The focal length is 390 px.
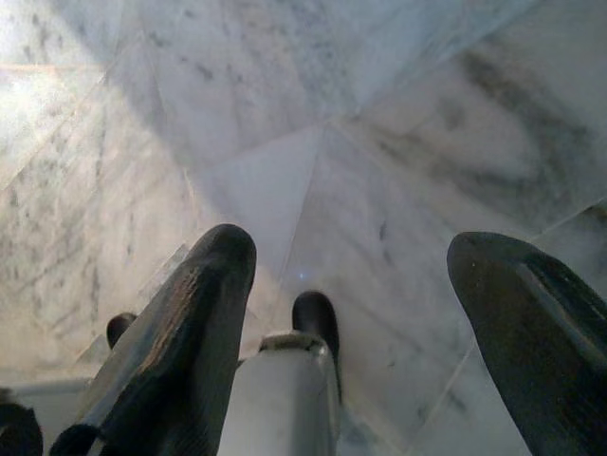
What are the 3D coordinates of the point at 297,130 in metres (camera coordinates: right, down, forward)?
(-0.011, -0.158, 0.640)

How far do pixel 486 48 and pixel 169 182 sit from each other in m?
0.573

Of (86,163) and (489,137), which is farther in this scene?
(86,163)

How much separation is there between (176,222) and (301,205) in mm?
217

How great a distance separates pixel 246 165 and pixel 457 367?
1.563ft

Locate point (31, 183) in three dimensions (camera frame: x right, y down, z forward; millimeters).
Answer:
(-491, -75, 686)

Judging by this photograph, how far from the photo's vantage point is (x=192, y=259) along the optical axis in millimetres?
87

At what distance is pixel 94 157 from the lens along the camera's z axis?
0.677m

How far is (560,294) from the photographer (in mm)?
66

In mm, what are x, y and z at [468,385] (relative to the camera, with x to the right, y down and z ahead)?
(263, 255, 609)

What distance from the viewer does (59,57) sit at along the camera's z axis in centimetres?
68.9

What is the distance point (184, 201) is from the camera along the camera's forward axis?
0.659m

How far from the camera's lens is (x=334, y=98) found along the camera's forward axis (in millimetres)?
635

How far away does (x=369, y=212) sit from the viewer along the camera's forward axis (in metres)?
0.626

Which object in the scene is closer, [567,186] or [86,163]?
[567,186]

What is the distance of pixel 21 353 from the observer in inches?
26.62

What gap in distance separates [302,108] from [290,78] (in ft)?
0.184

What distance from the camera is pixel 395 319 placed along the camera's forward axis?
2.034 ft

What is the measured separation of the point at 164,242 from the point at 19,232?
0.274 metres

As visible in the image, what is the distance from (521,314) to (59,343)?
2.575 feet
